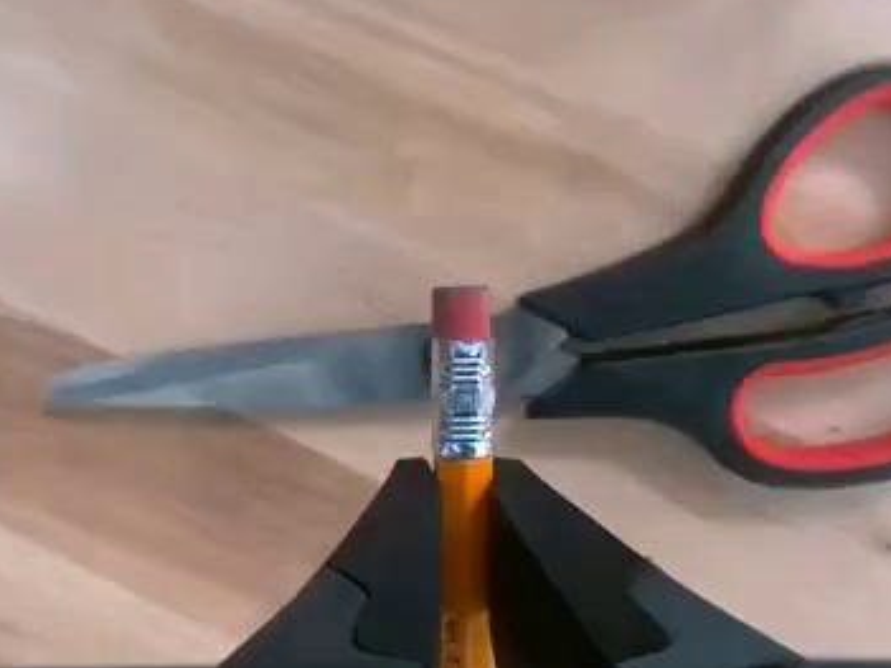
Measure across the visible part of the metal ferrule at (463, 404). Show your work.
Actual span: about 1.4 cm
Opposite edges: (463, 341), (463, 458)
Span in pixels = 458 - 341 = 117 px
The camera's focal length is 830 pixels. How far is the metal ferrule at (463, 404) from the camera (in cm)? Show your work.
Distance from the camera = focal length * actual span / span in pixels = 830 * 1.4 / 117 = 9.9 cm
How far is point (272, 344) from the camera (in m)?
0.16
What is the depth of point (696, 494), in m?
0.16
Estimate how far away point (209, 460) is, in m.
0.16
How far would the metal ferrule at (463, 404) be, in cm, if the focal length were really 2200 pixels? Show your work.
Distance from the camera = focal length * actual span / span in pixels = 2200 * 1.4 / 117 = 26.3 cm
